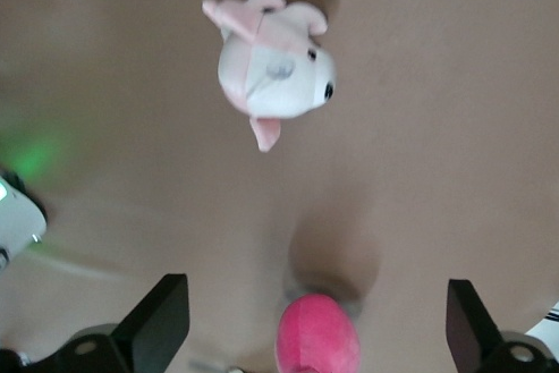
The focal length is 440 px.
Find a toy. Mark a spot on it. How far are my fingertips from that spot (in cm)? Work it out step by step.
Where the fingertips would meet: at (317, 305), depth ≈ 16.4 cm
Toy: at (318, 348), depth ≈ 69.1 cm
Ahead = object depth - fingertip depth = 69.1 - 16.4 = 52.7 cm
Right of the fingertips ≈ -3.3 cm
Down from the fingertips ≈ 26.8 cm
Straight-line distance = sqrt(ahead^2 + right^2 + down^2) = sqrt(52.7^2 + (-3.3)^2 + 26.8^2) = 59.2 cm
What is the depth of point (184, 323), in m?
0.15
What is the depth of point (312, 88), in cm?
41.5
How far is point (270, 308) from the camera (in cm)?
88.4
